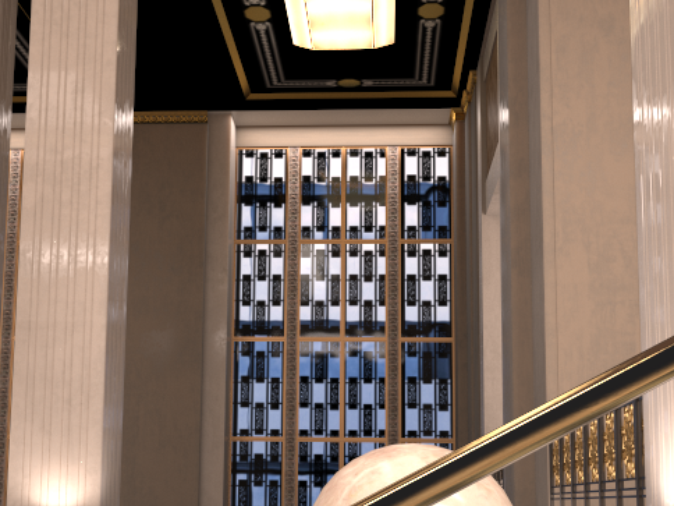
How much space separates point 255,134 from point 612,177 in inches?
360

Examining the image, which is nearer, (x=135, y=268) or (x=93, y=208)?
(x=93, y=208)

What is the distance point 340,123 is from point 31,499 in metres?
9.11

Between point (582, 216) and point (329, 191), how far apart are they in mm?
8648

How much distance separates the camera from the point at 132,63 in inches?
401

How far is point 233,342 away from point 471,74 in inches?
187

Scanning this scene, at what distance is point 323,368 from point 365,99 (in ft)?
11.8

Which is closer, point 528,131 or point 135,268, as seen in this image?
point 528,131

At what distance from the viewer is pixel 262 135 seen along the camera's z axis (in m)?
17.0

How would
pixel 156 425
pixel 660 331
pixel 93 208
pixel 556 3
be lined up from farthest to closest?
1. pixel 156 425
2. pixel 93 208
3. pixel 556 3
4. pixel 660 331

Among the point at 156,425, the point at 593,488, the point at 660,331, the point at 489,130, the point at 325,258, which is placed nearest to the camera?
the point at 660,331

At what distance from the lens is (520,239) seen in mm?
9134

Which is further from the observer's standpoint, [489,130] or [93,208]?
[489,130]

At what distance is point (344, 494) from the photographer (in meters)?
2.72

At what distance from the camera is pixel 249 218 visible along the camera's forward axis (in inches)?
663

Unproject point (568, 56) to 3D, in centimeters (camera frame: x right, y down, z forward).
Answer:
(161, -136, 866)

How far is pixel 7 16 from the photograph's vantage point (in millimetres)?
10153

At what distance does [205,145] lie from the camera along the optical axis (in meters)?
16.4

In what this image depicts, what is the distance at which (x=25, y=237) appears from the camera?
9294 mm

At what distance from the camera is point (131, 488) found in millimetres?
15509

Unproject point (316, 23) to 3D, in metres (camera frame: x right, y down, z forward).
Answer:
(-0.22, -2.47, 13.34)

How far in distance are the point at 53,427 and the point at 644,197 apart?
5.90 meters

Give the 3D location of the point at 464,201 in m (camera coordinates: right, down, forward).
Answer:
(1.65, -0.66, 16.09)
